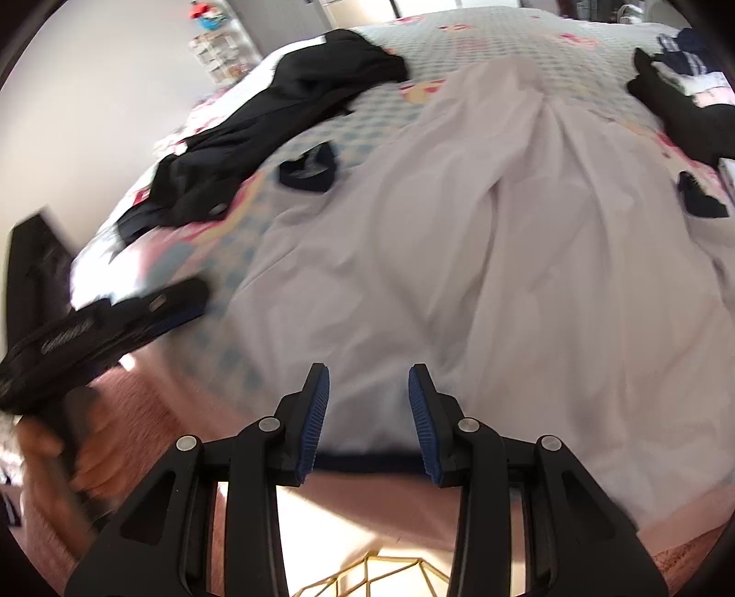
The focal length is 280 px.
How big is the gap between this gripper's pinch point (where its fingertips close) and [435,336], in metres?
0.04

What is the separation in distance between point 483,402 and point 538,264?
73 millimetres

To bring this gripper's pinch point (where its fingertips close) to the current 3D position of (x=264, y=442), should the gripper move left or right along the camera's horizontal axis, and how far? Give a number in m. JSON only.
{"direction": "left", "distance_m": 0.029}

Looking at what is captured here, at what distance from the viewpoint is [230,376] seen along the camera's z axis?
0.557ft

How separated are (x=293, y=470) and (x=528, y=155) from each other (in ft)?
0.69

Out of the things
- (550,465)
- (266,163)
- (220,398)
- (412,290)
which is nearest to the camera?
(550,465)

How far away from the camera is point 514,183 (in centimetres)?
14.3

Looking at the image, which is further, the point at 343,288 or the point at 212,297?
the point at 212,297

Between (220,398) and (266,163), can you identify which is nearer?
(220,398)

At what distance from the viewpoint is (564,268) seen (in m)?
0.12

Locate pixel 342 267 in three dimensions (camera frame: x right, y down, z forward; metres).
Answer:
(-0.013, -0.019, 0.167)

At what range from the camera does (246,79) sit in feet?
2.76

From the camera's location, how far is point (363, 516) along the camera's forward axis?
0.12 metres

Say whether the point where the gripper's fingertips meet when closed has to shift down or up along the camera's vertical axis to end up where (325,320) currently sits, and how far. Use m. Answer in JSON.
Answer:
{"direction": "up", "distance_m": 0.025}

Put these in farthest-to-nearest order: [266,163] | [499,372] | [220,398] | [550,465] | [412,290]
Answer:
1. [266,163]
2. [220,398]
3. [412,290]
4. [499,372]
5. [550,465]

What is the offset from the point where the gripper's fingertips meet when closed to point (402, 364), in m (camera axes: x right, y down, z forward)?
(0.017, -0.004, 0.006)

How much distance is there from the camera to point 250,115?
14.40 inches

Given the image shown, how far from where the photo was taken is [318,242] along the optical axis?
189 mm

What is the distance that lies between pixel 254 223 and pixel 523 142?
0.23 meters

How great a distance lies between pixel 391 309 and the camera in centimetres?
14.4

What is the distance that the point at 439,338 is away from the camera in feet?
0.43

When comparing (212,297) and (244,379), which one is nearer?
(244,379)

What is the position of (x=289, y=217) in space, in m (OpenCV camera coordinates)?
(-0.064, -0.069, 0.226)

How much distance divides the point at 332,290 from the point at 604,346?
0.15m

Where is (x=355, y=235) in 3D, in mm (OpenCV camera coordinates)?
(-6, -39, 171)

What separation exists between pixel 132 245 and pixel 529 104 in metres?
0.43

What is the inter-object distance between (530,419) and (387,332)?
83mm
